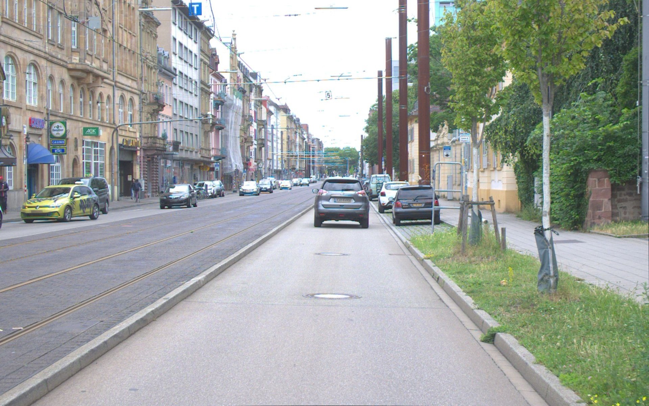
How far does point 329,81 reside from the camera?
69.0m

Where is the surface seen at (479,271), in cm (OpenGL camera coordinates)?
(254, -117, -1877)

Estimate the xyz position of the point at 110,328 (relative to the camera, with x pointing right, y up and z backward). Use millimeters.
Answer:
(-2017, -1218, -11016)

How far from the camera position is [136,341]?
35.8 feet

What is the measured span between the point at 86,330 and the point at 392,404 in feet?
13.2

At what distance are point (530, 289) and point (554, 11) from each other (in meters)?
4.67

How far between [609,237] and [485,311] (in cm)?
1573

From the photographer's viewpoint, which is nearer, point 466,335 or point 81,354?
point 81,354

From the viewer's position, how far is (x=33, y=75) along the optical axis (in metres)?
60.4

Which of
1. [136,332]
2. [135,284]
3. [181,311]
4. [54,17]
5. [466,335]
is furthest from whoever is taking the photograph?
[54,17]

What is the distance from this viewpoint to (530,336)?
35.9 ft

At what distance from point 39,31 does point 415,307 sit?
1975 inches

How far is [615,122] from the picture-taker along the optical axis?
31264 millimetres

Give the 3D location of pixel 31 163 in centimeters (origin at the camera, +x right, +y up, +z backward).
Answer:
(-1514, 184, -6026)

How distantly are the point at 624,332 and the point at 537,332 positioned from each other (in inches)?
34.0

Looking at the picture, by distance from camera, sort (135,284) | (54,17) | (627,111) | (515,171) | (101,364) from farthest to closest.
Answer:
1. (54,17)
2. (515,171)
3. (627,111)
4. (135,284)
5. (101,364)

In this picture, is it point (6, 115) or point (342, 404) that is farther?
point (6, 115)

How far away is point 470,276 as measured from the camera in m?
18.6

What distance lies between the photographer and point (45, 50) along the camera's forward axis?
6224cm

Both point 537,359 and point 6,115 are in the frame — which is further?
point 6,115

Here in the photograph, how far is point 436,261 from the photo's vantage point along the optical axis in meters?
22.1

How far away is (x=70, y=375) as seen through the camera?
28.1 feet

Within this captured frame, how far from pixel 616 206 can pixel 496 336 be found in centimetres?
1989
